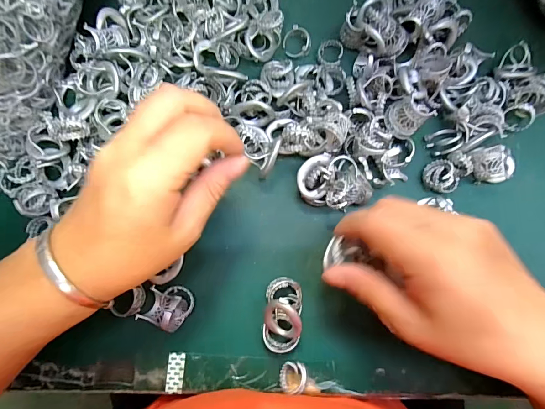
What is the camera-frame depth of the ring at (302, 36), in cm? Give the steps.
Edges: (296, 24), (296, 58)
Actual size across the line of sight ≈ 2.9 cm
Size in the image = 58 - 24 = 34 px
Focal length ≈ 340 px
Distance from the camera = focal length * actual size / size in the image = 340 * 2.9 / 34 = 29.0 cm
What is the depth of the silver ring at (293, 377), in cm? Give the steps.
Edges: (293, 361), (293, 394)
Actual size across the line of sight ≈ 2.4 cm
Size in the image = 394 - 361 = 33 px
Distance from the camera = focal length * actual size / size in the image = 340 * 2.4 / 33 = 24.7 cm
